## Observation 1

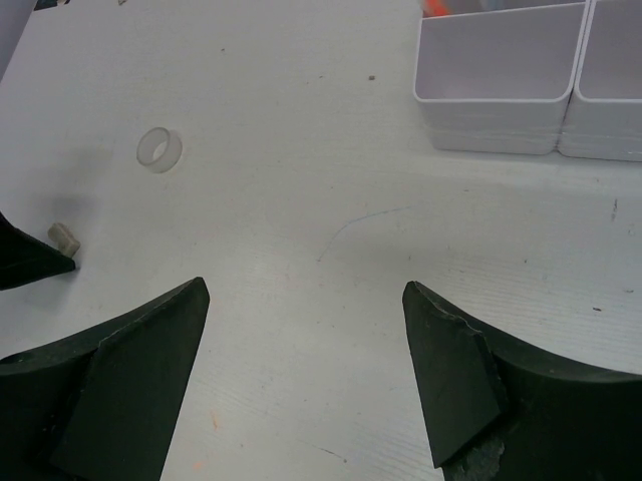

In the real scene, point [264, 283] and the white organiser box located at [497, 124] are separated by 0.227 m, point to point.
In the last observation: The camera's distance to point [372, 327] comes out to 0.307 m.
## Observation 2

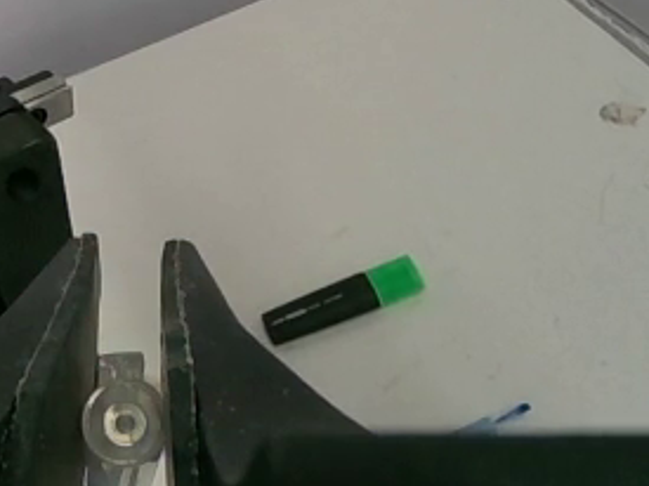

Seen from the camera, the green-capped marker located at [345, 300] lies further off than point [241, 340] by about 0.473 m.
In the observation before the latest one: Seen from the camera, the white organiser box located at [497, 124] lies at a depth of 0.266 m.
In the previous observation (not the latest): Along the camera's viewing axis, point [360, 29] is 0.393 m out.
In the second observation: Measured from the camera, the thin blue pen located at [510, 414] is 0.553 m away.
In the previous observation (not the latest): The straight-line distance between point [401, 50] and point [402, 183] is 0.137 m.
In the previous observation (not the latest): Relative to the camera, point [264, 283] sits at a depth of 0.358 m.
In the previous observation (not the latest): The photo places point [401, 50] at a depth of 0.367 m.
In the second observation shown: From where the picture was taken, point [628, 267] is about 0.605 m away.
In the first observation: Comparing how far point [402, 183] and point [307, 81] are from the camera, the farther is point [307, 81].
